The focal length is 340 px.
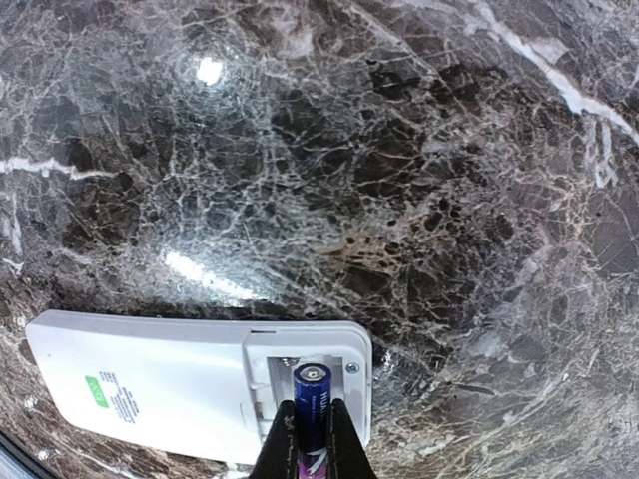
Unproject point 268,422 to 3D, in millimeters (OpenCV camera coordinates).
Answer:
(-13, 58, 99)

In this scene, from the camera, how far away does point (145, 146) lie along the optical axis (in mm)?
97

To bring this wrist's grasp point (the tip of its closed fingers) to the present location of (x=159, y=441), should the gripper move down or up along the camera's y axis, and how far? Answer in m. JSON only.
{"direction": "down", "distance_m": 0.024}

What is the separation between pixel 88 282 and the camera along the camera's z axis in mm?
113

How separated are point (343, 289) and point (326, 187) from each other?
0.031 meters

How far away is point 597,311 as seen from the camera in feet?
0.301

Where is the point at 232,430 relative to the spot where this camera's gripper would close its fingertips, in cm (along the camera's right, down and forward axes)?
(-2.6, 1.1, 0.5)

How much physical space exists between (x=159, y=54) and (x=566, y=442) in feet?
0.736

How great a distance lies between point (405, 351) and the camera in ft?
0.339

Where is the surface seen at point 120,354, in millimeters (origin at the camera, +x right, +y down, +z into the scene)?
(-63, 38, 97)

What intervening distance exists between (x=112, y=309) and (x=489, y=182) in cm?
13.6

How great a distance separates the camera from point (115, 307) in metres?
0.114

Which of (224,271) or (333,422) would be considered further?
(224,271)

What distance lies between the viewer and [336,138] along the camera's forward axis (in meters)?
0.090

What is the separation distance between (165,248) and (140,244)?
0.010 m

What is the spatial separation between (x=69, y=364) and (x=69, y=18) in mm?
132

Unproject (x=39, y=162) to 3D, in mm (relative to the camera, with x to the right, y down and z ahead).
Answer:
(-106, -31, 103)

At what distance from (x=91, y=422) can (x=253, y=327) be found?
0.091m

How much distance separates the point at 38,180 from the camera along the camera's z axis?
0.344 feet

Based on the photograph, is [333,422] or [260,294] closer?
[333,422]

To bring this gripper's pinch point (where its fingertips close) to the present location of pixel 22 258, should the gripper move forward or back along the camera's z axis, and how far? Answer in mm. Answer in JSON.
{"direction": "forward", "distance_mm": 22}

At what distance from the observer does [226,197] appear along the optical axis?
0.320 feet

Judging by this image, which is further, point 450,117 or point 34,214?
point 34,214

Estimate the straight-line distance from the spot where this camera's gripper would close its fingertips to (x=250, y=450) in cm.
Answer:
3.0

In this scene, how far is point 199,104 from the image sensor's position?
0.092m
